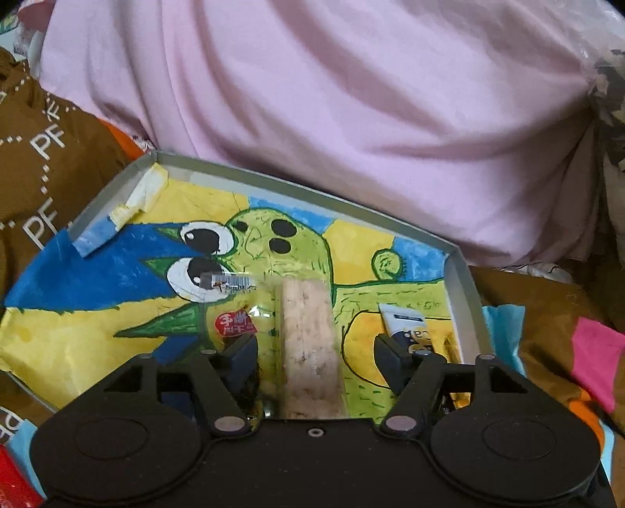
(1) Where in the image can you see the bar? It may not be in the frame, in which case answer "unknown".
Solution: (x=311, y=347)
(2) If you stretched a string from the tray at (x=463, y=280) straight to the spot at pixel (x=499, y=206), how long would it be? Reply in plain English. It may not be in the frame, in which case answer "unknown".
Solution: Somewhere around 5 inches.
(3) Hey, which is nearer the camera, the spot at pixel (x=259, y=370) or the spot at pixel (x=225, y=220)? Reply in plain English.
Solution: The closer one is the spot at pixel (x=259, y=370).
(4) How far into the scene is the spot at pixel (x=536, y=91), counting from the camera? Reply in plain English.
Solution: Somewhere near 9 inches.
